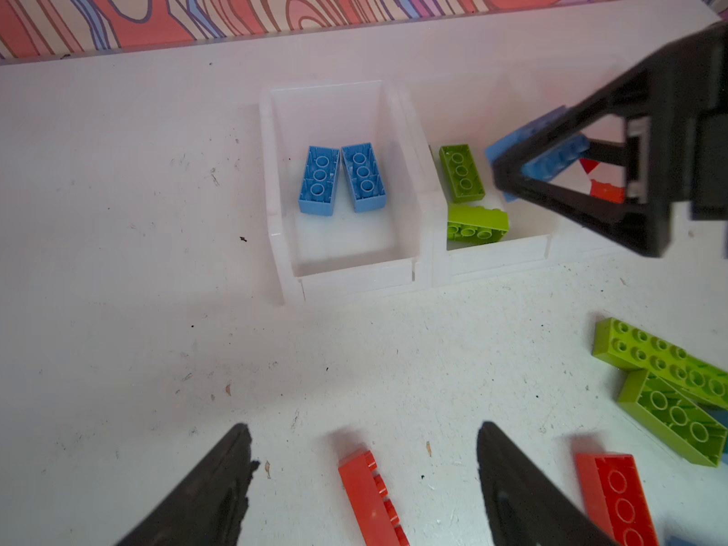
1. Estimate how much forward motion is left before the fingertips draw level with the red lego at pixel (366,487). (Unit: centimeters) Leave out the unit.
5.7
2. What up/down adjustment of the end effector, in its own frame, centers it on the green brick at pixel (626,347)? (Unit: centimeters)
down: 8.3
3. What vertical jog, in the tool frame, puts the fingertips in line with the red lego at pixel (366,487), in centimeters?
down: 12.3
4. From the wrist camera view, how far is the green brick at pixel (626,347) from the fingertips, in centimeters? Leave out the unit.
27.3
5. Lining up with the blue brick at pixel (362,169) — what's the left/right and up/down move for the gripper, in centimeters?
right: 0.3; up: 3.3
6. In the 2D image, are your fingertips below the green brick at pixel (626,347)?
yes
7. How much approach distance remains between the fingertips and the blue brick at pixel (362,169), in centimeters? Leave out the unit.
25.1
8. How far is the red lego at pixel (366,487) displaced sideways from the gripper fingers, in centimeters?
right: 0.3
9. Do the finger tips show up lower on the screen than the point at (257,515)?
no
